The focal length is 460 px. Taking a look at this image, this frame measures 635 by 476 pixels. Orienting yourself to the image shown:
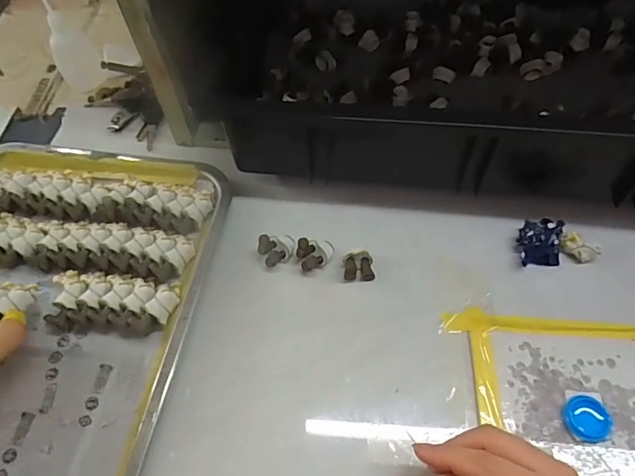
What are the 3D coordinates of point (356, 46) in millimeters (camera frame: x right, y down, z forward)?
(42, -207, 510)

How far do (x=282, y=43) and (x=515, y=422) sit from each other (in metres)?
0.427

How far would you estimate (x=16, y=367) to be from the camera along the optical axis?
0.347 m

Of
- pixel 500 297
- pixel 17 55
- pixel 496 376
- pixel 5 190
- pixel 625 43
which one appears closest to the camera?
pixel 496 376

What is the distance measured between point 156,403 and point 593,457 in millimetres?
295

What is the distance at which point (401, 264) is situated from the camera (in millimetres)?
383

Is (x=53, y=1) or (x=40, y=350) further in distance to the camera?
(x=53, y=1)

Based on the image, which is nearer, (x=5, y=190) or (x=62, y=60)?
(x=5, y=190)

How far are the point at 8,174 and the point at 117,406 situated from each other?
0.823ft

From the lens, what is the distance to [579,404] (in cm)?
31.9

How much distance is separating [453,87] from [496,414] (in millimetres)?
303

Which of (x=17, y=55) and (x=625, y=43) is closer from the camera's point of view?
(x=625, y=43)

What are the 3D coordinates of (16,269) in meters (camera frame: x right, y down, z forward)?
(-0.260, 0.027, 0.397)

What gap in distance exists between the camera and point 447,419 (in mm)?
321

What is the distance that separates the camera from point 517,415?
1.041 ft

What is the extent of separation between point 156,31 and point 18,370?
11.06 inches

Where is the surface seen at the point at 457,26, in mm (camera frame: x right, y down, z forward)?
(147, -223, 499)

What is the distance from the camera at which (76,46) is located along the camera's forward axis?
51.0cm

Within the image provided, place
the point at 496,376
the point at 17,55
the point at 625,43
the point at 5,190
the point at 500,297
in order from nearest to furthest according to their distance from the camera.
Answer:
1. the point at 496,376
2. the point at 500,297
3. the point at 5,190
4. the point at 625,43
5. the point at 17,55

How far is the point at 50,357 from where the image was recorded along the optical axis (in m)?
0.351

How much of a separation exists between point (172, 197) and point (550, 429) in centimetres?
34.3

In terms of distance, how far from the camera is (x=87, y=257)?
0.375 metres

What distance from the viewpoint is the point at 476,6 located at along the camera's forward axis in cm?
51.7
